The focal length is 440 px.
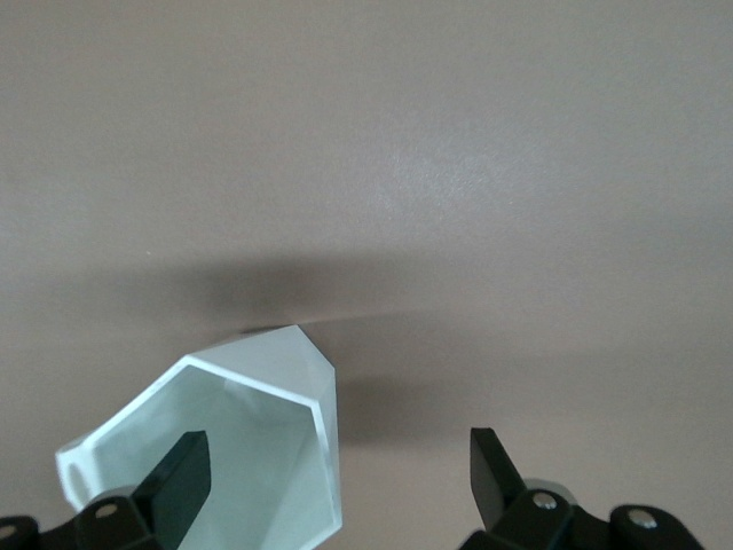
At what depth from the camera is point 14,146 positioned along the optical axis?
0.23 meters

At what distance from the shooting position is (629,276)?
0.24 metres

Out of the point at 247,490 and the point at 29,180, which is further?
the point at 29,180

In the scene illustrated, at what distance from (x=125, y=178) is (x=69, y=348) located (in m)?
0.10

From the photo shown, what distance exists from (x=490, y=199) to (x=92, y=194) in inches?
8.42

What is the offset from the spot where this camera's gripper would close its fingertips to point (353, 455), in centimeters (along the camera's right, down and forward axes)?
(0.2, 4.2, 8.8)

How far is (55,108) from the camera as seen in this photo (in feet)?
0.76

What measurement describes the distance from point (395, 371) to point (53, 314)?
192 millimetres

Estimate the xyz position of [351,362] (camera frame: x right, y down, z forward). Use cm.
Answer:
(-1.0, 4.7, 24.6)

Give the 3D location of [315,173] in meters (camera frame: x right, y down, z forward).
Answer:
(-0.029, -0.055, 0.236)

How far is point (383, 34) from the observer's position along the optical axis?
0.23 meters

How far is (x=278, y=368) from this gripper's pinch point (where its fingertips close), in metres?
0.04

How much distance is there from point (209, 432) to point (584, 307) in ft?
0.67

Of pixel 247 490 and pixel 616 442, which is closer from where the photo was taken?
pixel 247 490

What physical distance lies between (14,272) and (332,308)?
17.5 centimetres

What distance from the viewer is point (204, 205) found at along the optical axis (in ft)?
0.78

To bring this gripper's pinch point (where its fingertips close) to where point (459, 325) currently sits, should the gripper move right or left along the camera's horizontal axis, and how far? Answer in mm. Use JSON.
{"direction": "right", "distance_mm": 61}

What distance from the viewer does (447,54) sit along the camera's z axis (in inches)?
9.02

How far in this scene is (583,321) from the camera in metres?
0.24

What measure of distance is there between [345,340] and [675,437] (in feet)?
0.64

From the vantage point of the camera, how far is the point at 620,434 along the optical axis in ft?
0.82

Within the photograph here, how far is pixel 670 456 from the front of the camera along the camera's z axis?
0.25 m

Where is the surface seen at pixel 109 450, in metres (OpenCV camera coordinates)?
(-0.091, 0.061, 0.153)

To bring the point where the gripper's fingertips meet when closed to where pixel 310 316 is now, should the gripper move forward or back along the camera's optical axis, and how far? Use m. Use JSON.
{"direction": "forward", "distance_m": 0.079}
